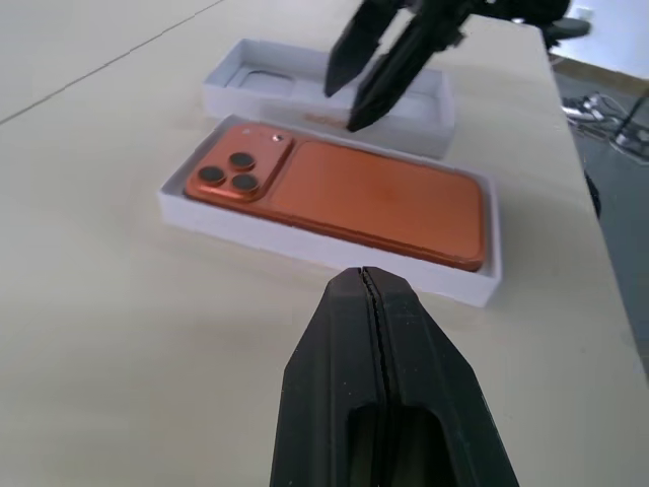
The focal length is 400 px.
From where this photo was taken, how far away is point x=372, y=212?
Answer: The camera's distance to point x=372, y=212 comes out to 20.3 cm.
How far away from the viewer does point x=325, y=175 sit?
Answer: Point x=325, y=175 is at a depth of 22.0 cm.
Is point x=490, y=209 farther from the camera than point x=591, y=219, or is it the other way around?
Answer: Checking point x=490, y=209 against point x=591, y=219, the farther from the camera turns out to be point x=591, y=219.
Which would the camera see as farther away: point x=222, y=162 or point x=448, y=373?
Answer: Given point x=222, y=162 and point x=448, y=373, the farther one from the lens is point x=222, y=162.
Find the distance between point x=420, y=186 and the camera.
Answer: Point x=420, y=186 lies at roughly 22.3 cm from the camera.
